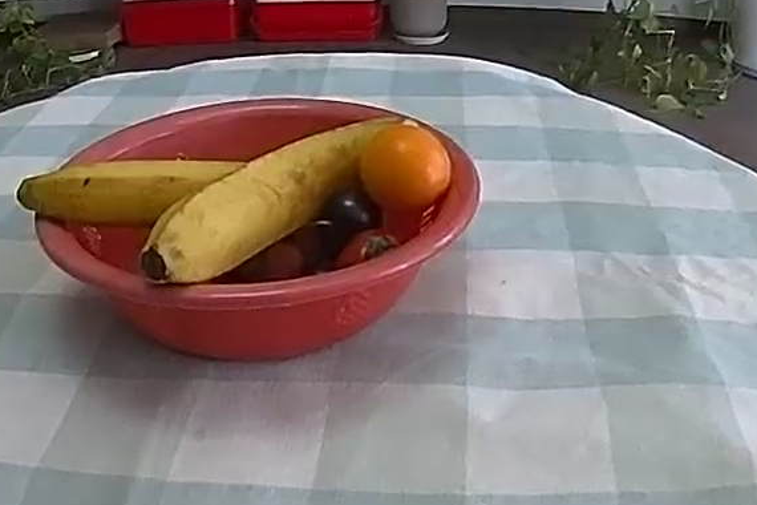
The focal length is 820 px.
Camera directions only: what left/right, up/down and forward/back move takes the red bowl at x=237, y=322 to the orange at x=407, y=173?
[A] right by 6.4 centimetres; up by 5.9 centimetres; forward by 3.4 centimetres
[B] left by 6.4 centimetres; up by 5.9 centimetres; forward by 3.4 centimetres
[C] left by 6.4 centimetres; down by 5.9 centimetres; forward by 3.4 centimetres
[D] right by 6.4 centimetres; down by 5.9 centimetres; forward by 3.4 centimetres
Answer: A
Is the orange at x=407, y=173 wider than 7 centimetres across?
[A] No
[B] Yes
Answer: A
